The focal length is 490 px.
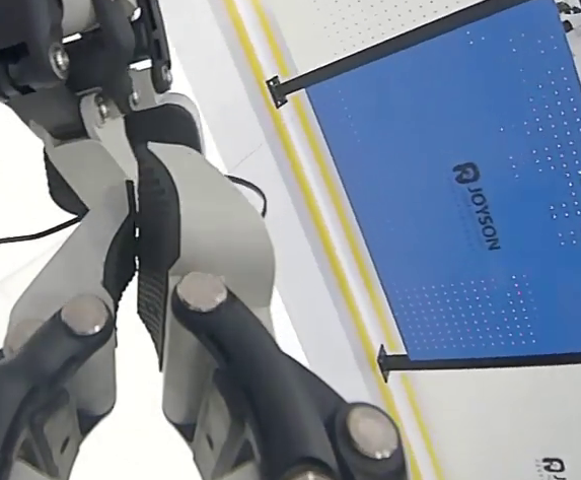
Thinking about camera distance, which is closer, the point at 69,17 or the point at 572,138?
the point at 69,17

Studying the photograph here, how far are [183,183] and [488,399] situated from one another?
280.1cm

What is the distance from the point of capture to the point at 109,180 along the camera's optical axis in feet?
0.481

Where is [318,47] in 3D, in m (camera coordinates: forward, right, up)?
(1.922, 0.114, 0.719)

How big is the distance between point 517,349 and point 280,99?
147.9 cm

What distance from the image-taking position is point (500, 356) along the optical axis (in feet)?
8.322

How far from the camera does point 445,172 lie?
2109 millimetres

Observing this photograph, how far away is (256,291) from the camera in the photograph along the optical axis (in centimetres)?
9.5

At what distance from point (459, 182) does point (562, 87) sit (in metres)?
0.482

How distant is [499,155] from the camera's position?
2026mm

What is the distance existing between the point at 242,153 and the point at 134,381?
4.735ft

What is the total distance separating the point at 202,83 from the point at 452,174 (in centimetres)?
105.7

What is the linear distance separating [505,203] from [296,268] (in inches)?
32.73

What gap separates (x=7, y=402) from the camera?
6.5cm

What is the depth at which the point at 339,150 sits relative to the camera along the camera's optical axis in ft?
7.072

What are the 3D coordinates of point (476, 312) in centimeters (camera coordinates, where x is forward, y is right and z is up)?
(244.9, 75.7, -31.1)

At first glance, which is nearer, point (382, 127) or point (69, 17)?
point (69, 17)

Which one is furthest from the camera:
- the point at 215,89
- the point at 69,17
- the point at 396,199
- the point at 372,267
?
the point at 372,267

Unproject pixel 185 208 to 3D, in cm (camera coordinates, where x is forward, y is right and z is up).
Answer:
(9.4, -2.1, 0.4)

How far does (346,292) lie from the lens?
247.2 cm

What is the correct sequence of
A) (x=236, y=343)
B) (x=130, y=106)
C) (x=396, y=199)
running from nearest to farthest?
(x=236, y=343)
(x=130, y=106)
(x=396, y=199)

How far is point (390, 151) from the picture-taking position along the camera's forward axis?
6.906ft

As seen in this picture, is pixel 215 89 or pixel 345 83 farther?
pixel 345 83
